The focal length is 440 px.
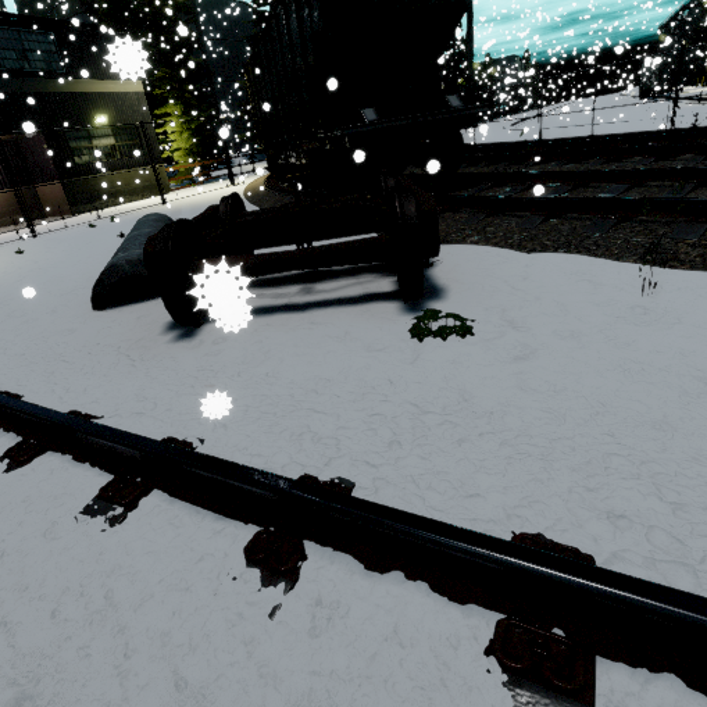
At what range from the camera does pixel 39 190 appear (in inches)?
743

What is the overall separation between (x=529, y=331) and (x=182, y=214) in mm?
12466

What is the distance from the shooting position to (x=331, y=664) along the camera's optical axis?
1.29 meters

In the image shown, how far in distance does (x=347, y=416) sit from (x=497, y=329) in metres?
1.46

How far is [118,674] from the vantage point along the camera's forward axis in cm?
134

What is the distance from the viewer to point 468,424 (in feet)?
7.69

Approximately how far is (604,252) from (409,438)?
3447 millimetres

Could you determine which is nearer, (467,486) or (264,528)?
(264,528)

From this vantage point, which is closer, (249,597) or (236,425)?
(249,597)

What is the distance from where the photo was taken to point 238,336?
3.77m

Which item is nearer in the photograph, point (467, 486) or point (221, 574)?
point (221, 574)

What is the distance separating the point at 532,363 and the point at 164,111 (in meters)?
29.1

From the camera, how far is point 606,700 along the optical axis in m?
1.17

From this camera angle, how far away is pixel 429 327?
11.4 feet

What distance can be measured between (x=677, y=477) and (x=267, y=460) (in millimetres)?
1661

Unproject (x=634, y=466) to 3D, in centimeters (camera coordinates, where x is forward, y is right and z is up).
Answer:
(194, 114, -45)

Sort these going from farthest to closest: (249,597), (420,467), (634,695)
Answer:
(420,467) > (249,597) > (634,695)

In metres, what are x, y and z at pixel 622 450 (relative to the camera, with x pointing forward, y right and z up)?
(2.05, 1.16, -0.41)

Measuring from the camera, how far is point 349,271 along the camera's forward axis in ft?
16.8

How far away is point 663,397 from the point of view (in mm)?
2384

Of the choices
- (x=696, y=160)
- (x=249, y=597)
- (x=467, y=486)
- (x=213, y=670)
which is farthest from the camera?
(x=696, y=160)

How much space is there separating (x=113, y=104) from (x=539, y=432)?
24.7m

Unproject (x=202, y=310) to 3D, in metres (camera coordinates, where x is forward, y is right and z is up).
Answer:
(4.27, -1.50, 0.43)
